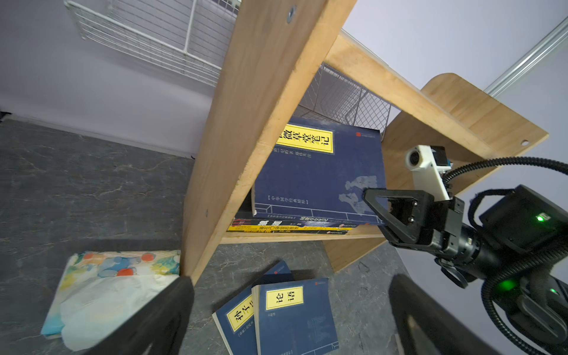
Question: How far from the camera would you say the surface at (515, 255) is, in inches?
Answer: 9.8 in

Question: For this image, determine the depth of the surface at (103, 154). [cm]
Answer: 44.6 cm

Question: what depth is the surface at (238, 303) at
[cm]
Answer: 38.0 cm

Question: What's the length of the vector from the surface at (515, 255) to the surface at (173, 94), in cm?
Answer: 65.4 cm

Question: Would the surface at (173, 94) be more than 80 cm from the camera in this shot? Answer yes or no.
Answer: No

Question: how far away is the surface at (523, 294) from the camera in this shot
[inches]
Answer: 9.1 in

